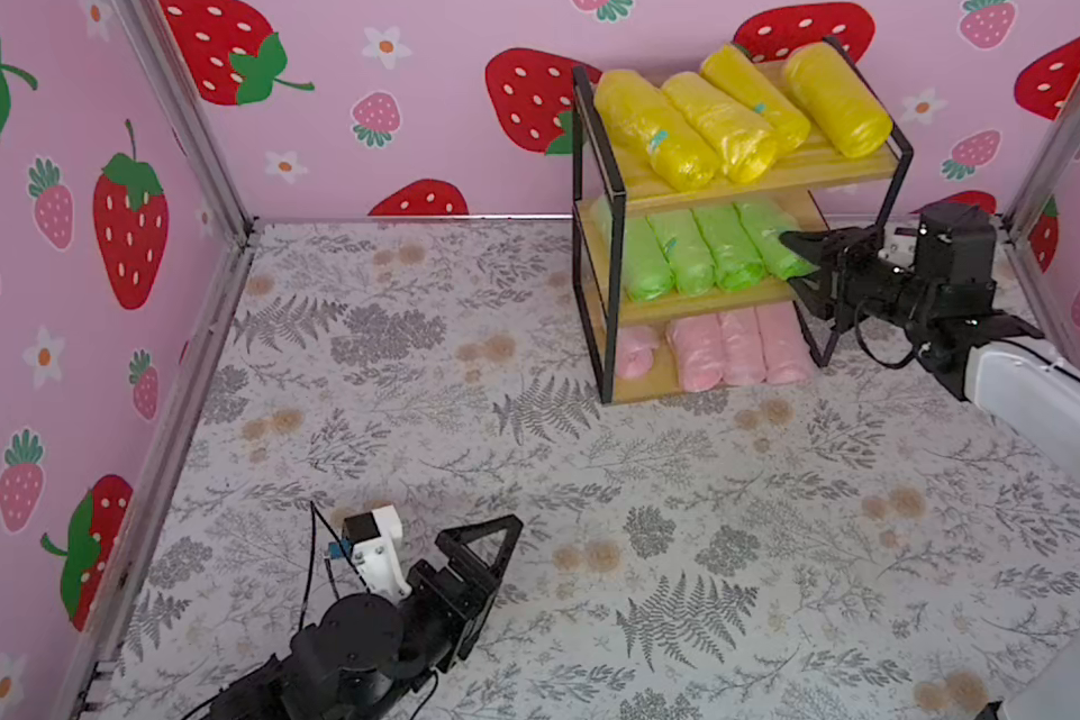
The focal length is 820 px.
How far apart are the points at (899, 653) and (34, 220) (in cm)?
97.9
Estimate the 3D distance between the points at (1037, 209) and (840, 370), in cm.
44.6
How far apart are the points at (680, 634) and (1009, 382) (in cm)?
43.2
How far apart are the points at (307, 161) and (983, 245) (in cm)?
90.8
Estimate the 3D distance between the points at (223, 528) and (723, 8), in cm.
85.4
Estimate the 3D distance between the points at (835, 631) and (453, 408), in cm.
50.9
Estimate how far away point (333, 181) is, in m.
1.218
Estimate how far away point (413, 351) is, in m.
1.084
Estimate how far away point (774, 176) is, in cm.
78.7
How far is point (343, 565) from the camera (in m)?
0.693
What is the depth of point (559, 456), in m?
0.990
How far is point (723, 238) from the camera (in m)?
0.911
